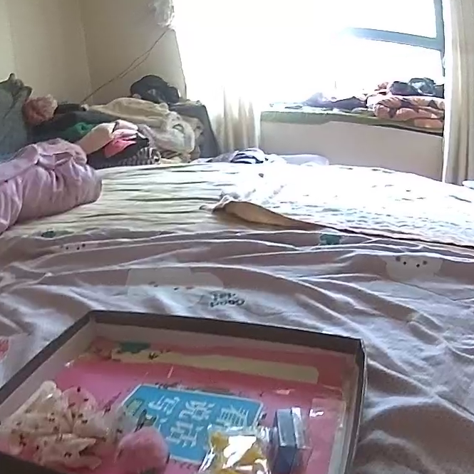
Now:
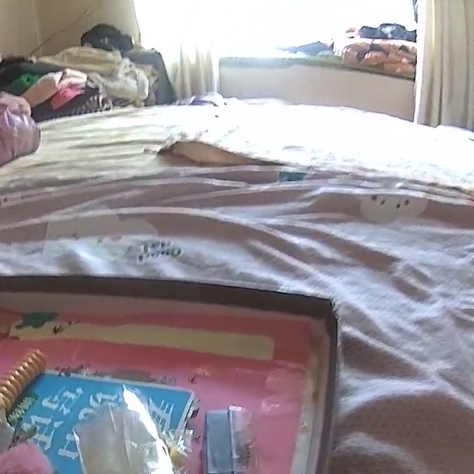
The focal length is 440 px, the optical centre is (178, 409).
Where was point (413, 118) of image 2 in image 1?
[441, 174]
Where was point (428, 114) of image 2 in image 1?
[456, 168]
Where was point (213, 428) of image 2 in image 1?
[281, 420]
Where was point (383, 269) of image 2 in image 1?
[401, 319]
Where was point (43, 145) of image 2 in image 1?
[103, 194]
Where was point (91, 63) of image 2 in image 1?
[141, 114]
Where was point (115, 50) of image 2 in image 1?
[163, 102]
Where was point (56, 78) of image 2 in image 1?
[109, 128]
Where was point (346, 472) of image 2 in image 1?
[369, 456]
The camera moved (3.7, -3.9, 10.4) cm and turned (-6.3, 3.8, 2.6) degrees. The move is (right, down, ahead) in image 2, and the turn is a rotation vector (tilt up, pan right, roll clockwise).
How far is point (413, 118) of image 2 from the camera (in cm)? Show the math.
Match in image 1: (441, 174)
Lens distortion: too large to triangulate
Estimated depth: about 187.0 cm
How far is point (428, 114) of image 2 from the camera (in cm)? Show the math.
Match in image 1: (456, 168)
Lens distortion: too large to triangulate
Estimated depth: about 173.9 cm
